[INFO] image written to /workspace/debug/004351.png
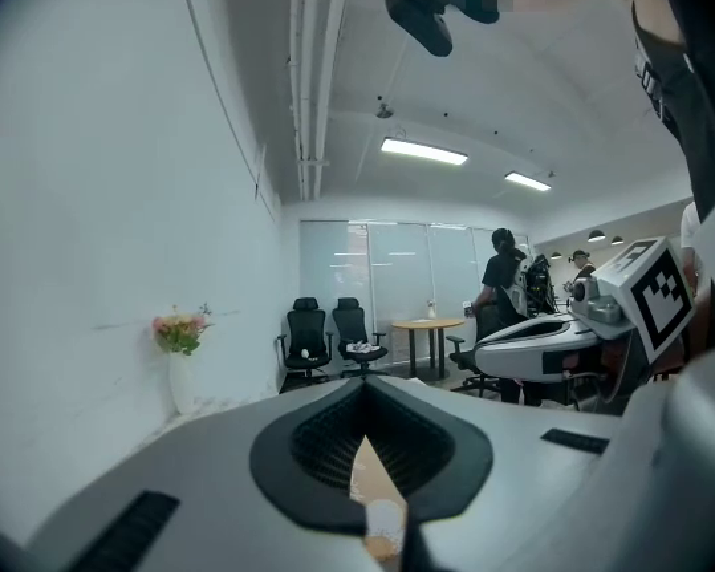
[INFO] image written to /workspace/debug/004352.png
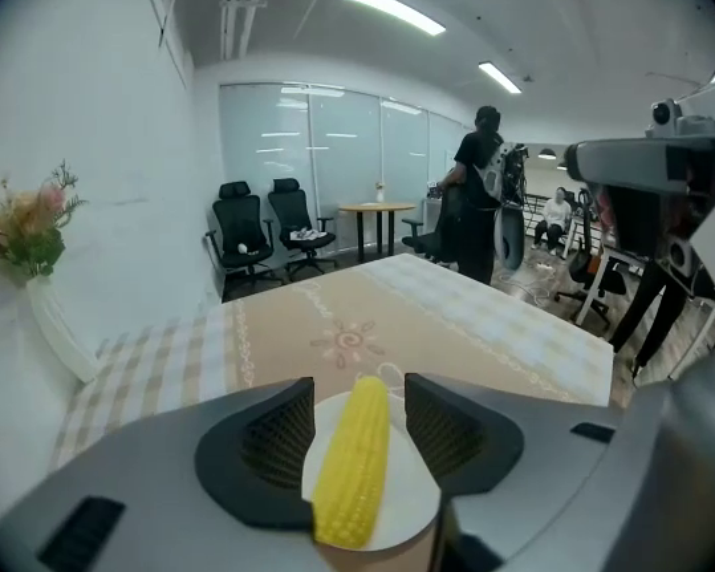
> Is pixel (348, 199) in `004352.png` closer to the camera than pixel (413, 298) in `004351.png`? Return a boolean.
True
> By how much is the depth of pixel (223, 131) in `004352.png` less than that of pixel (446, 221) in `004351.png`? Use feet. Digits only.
5.7
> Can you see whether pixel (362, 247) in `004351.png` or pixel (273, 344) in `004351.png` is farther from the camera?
pixel (362, 247) in `004351.png`
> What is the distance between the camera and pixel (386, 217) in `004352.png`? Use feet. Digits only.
9.2
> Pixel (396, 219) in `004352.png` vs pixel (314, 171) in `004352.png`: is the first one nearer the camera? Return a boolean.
False
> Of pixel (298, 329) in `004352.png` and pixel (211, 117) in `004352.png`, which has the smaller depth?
pixel (298, 329) in `004352.png`
